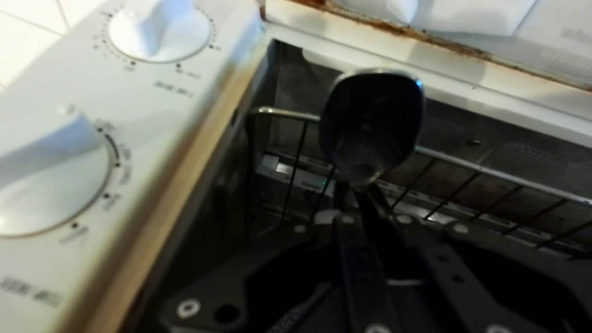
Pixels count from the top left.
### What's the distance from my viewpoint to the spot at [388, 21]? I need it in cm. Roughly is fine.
About 15 cm from the camera.

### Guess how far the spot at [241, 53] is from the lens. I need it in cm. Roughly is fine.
Its depth is about 15 cm.

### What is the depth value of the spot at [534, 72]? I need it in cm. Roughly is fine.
16 cm or so.

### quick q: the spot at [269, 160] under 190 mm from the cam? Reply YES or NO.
NO

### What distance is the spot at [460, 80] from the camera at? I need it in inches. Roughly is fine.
Around 6 in.

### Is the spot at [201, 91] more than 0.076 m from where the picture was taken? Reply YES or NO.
YES

